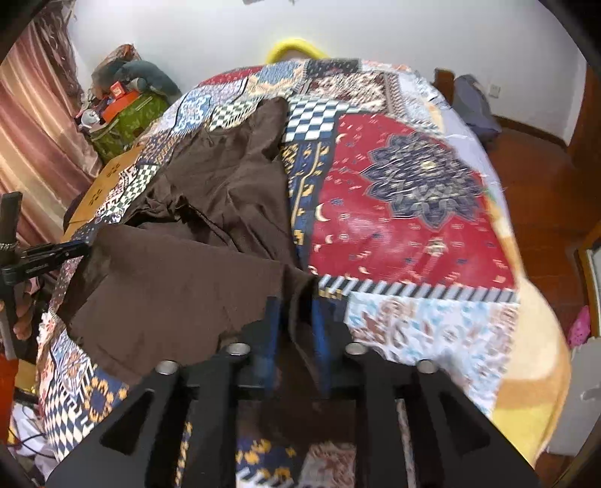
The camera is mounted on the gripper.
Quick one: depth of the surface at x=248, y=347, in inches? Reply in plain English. The surface at x=248, y=347 sits about 3.0 inches away.
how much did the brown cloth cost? can't tell from the photo
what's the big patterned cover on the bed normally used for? it's normally used to cover a bed and keep it neat or warm.
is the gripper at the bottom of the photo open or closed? the gripper is open, with a gap between its two fingers.
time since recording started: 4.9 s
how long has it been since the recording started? 4.9 s
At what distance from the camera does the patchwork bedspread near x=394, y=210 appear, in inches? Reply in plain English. The depth is 6.3 inches.
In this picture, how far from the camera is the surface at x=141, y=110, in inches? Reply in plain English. Roughly 43.5 inches from the viewpoint.
